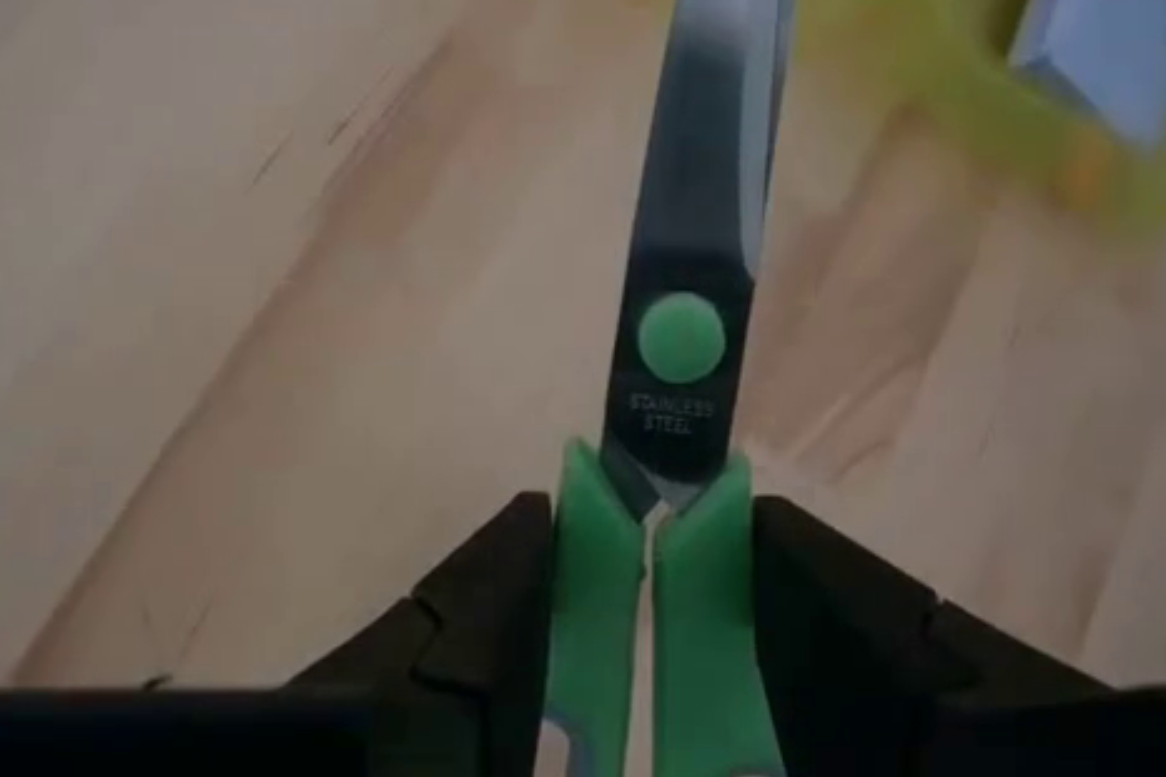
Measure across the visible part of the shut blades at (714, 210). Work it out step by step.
Actual size ≈ 1.5 cm
Edges: (639, 199), (763, 218)
Size in the image = √((763 - 639)² + (218 - 199)²) = 125 px
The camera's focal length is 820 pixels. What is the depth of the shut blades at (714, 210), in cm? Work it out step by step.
Distance from the camera = focal length × actual size / size in the image = 820 × 1.5 / 125 = 9.8 cm
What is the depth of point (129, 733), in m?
0.035
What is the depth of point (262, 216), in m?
0.226
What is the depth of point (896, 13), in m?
0.278
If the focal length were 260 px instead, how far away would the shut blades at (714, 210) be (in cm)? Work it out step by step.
Distance from the camera = focal length × actual size / size in the image = 260 × 1.5 / 125 = 3.1 cm
